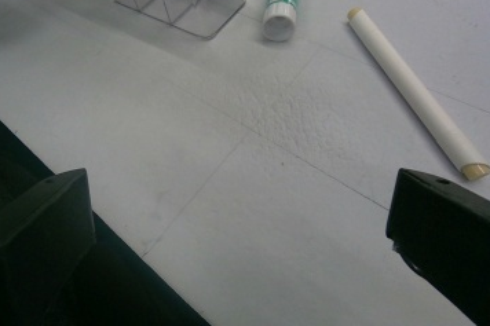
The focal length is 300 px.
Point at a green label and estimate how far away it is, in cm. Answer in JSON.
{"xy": [280, 13], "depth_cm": 21.8}
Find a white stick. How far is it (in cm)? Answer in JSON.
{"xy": [414, 92], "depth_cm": 18.9}
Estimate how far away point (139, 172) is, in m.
0.207
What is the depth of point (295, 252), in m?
0.167
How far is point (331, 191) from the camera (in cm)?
17.9
